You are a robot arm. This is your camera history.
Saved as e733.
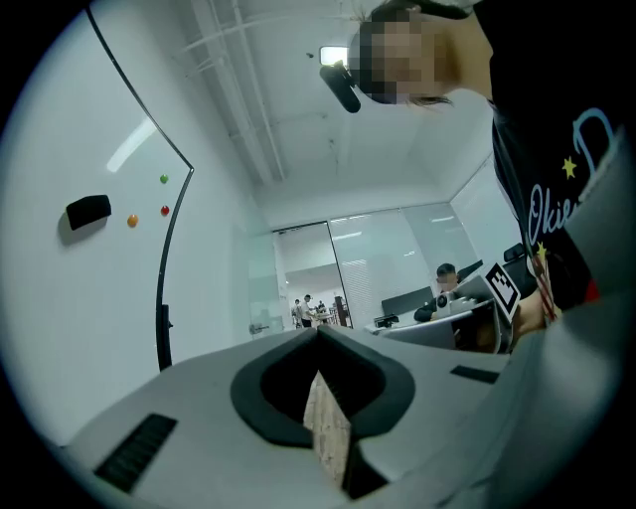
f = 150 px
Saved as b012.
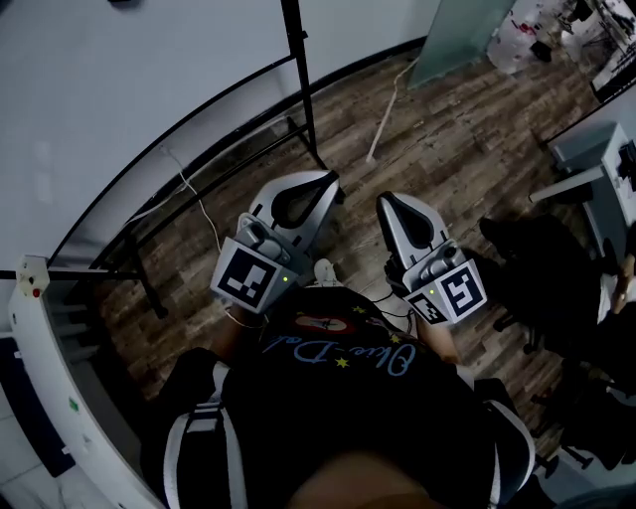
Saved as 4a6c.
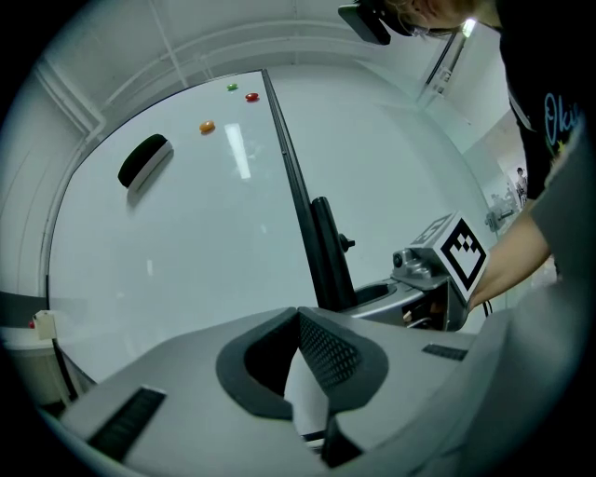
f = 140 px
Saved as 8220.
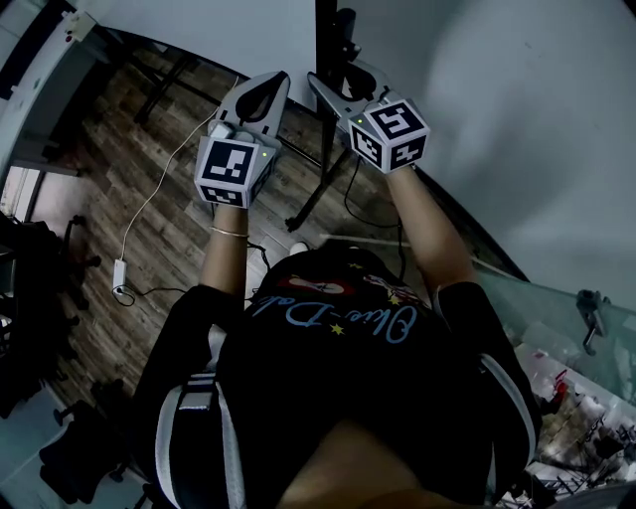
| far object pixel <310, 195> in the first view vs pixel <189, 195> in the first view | pixel <310, 195> in the first view |
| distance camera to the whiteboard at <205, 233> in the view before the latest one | 49 cm |
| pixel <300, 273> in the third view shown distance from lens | 47 cm |
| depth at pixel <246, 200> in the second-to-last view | 53 cm |
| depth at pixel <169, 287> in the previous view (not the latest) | 42 cm |
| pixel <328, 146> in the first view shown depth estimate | 208 cm |
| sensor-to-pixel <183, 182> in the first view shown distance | 78 cm |
